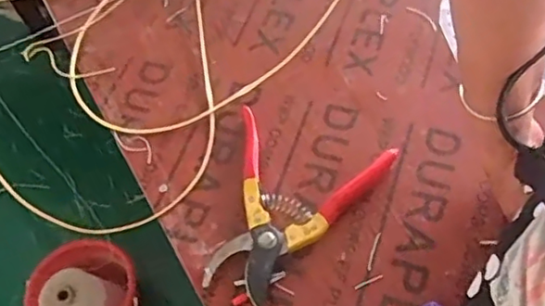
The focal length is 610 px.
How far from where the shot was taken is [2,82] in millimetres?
1292

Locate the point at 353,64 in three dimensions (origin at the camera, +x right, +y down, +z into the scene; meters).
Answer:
(0.085, -0.092, 0.633)

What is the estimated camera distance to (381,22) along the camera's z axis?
654 mm

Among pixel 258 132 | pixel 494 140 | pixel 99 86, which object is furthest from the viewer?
pixel 99 86

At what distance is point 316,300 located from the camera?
1.686 feet

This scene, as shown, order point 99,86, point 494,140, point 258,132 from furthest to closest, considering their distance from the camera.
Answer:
point 99,86 > point 258,132 > point 494,140

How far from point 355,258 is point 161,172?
0.20 meters

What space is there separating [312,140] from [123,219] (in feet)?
2.92

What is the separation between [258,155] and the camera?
58.0cm

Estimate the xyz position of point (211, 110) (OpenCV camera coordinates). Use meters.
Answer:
(-0.059, -0.042, 0.614)

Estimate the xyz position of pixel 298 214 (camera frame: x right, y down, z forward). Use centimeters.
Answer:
(2.4, 5.5, 54.8)

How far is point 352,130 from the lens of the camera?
594mm

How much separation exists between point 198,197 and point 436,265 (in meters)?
0.23

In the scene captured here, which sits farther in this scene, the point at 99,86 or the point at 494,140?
the point at 99,86

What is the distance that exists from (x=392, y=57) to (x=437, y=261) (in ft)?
0.73

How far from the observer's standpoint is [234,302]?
0.52 metres

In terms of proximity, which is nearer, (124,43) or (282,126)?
(282,126)

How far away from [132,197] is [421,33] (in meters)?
0.92

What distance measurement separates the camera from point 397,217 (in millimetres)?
545

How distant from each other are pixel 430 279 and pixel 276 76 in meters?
0.26

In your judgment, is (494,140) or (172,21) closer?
(494,140)

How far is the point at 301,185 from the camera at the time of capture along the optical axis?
57.1 centimetres

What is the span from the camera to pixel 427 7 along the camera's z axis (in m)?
0.65
